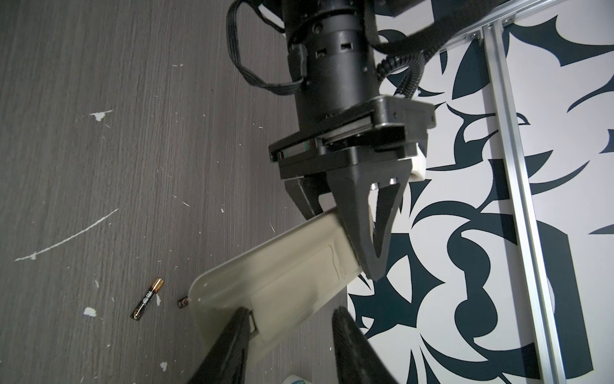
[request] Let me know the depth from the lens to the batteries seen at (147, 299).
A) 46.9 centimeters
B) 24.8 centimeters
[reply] B) 24.8 centimeters
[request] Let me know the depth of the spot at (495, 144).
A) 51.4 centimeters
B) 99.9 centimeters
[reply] A) 51.4 centimeters
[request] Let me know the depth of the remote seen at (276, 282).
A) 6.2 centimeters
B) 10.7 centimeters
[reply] B) 10.7 centimeters
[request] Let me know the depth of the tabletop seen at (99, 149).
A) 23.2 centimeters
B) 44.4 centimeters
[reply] A) 23.2 centimeters
